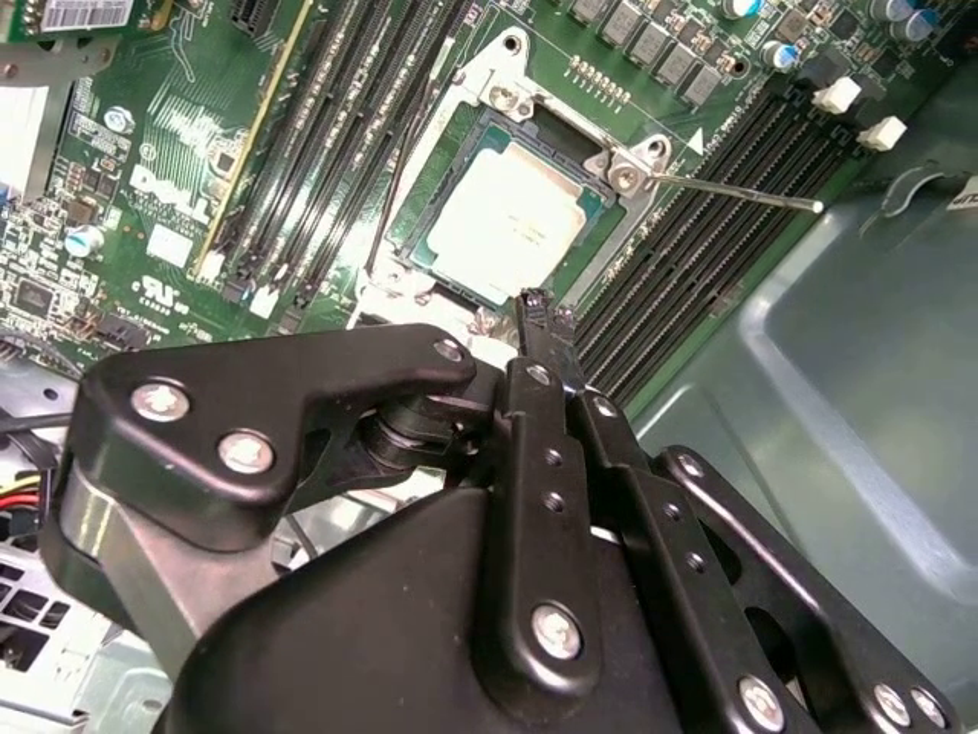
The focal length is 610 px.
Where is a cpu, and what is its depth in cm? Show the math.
Pixel: (514, 222)
Opposite edges: (466, 287), (547, 165)
Size in the image = sqrt((547 - 466)^2 + (287 - 165)^2) = 146 px
Actual size ≈ 4.9 cm
Depth = focal length * actual size / size in the image = 610 * 4.9 / 146 = 20.5 cm
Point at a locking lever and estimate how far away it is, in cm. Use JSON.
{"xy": [734, 193], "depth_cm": 15.5}
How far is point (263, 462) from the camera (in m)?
0.071
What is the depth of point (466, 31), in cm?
17.6
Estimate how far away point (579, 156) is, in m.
0.194
